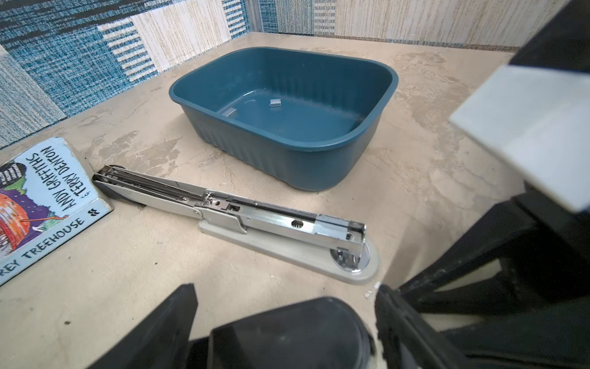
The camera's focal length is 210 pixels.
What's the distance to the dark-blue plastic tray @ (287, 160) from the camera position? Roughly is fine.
About 17 centimeters
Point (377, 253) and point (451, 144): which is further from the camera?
Point (451, 144)
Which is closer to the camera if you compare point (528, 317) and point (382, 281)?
Point (528, 317)
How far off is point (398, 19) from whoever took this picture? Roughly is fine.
About 47 centimeters
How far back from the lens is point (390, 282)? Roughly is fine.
About 15 centimeters
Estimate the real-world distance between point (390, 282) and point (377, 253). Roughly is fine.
About 2 centimeters
